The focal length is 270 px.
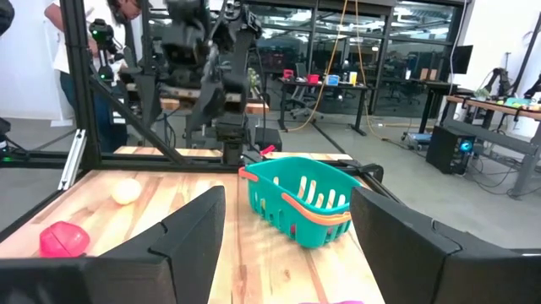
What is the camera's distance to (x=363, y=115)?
5285 mm

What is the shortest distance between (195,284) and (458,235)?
0.068 meters

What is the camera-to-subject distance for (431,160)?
11.564ft

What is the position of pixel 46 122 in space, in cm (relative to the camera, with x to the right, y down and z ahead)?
(-312.0, -38.9, 375.8)

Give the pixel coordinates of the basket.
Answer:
(301, 198)

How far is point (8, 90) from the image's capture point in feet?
11.642

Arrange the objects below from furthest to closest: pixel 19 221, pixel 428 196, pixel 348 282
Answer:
pixel 428 196 > pixel 19 221 > pixel 348 282

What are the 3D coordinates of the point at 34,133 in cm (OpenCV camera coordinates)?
(-288.9, -20.8, 330.4)

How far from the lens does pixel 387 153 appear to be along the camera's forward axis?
3854mm

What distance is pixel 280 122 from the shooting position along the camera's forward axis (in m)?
4.706

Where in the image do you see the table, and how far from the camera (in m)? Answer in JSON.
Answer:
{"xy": [194, 203], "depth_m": 0.087}

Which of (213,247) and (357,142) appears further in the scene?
(357,142)

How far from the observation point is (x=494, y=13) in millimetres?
3732

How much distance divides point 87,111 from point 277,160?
0.471m

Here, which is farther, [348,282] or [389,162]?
[389,162]

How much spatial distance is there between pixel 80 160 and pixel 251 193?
1.528 ft

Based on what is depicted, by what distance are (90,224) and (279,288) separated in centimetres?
36.0

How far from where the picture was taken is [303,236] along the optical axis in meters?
0.453

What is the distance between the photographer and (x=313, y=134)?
431.6 centimetres
